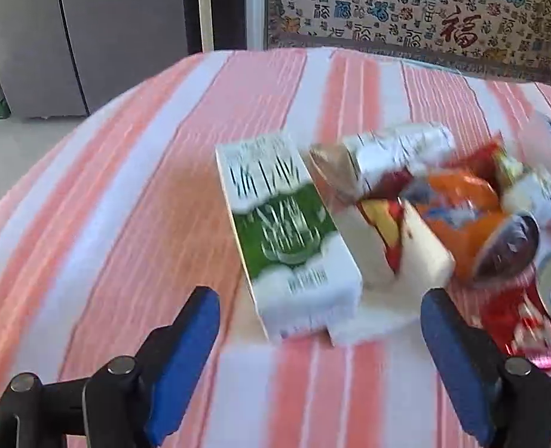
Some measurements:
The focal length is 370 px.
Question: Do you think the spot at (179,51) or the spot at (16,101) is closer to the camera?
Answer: The spot at (179,51).

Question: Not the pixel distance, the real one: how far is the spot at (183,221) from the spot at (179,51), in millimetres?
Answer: Around 842mm.

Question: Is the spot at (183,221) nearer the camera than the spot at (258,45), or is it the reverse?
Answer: The spot at (183,221).

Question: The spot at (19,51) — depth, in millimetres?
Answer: Around 904mm.

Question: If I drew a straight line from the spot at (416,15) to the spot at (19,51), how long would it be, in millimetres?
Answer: Around 1249mm.

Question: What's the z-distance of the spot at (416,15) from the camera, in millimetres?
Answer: Around 802mm.

